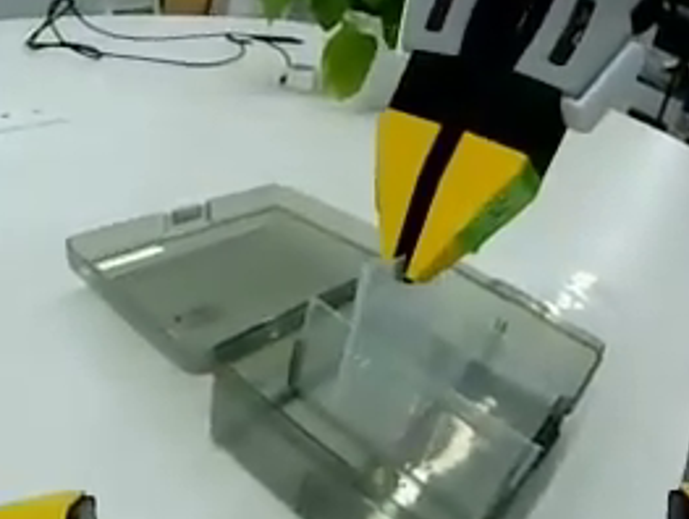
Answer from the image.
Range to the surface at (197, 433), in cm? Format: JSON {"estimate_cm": 21.6}
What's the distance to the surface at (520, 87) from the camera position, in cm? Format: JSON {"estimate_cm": 14.4}
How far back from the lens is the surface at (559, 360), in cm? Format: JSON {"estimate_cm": 26.7}
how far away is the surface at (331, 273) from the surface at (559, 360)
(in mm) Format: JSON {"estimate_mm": 129}
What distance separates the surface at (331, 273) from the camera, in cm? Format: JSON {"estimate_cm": 29.8}
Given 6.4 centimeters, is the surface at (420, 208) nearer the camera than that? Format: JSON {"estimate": false}
